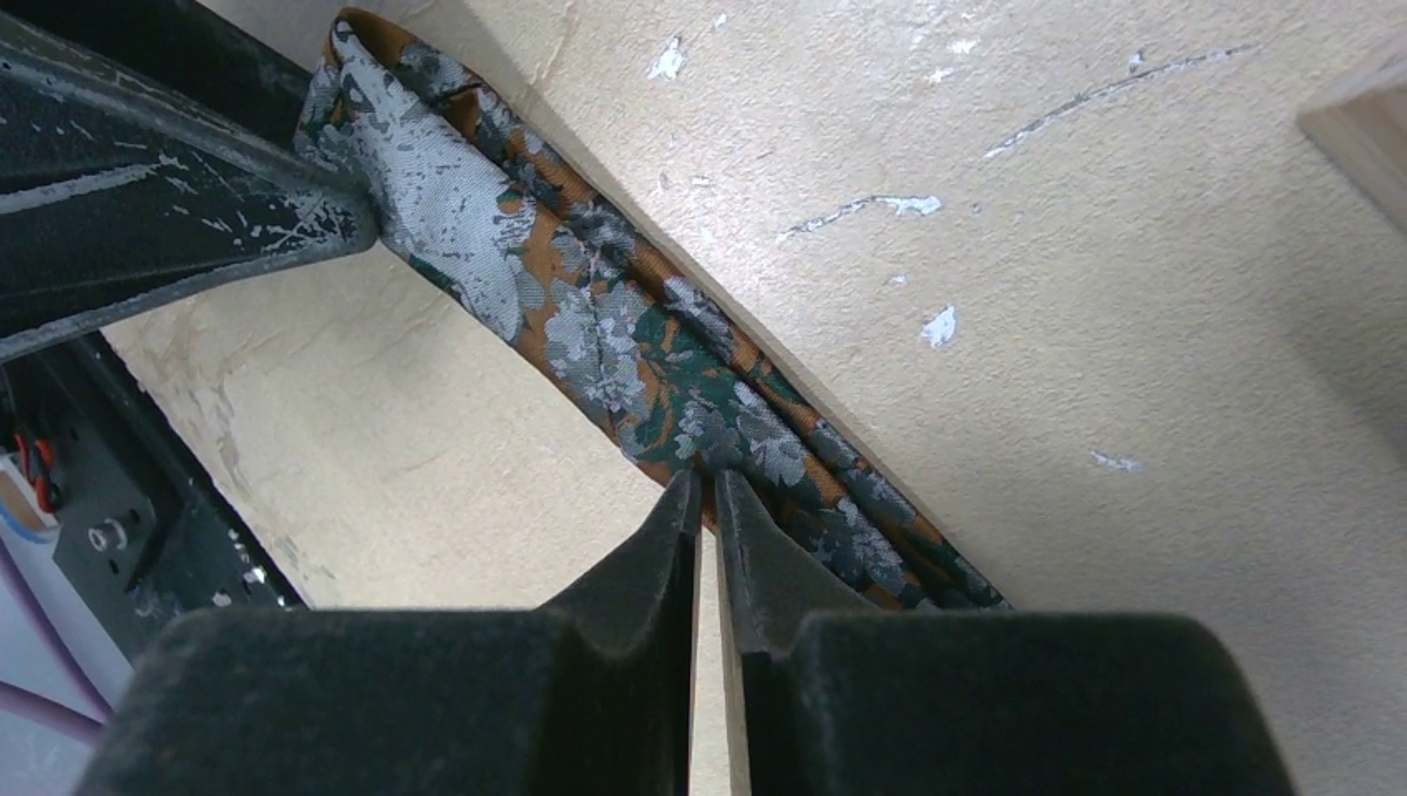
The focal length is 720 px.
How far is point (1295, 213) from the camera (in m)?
0.101
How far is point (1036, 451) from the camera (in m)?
0.127
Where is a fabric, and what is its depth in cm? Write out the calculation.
Position in the image: (500, 224)
Edges: (579, 406), (695, 286)
Size in the image = sqrt((695 - 579)**2 + (406 - 286)**2) = 167 px
True size ~ 3.5 cm
Depth = focal length * true size / size in the image = 720 * 3.5 / 167 = 15.1 cm
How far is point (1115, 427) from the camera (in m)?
0.119
